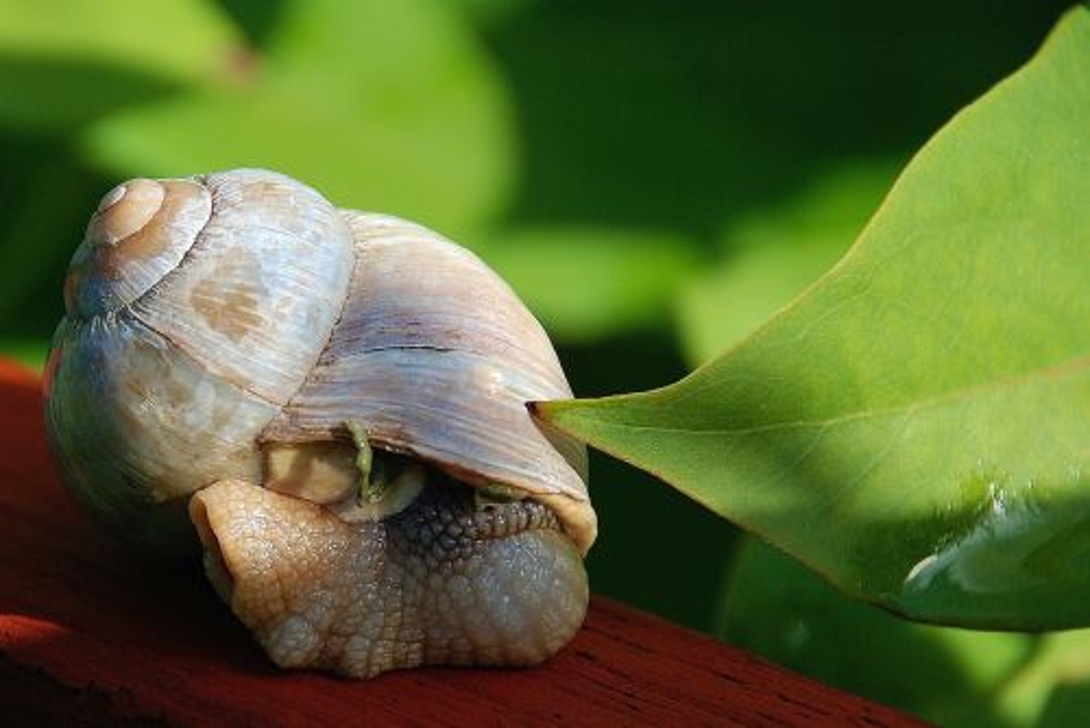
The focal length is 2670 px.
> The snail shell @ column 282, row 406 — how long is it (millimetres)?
Approximately 42 millimetres
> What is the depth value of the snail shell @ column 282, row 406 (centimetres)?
Approximately 18.2 centimetres
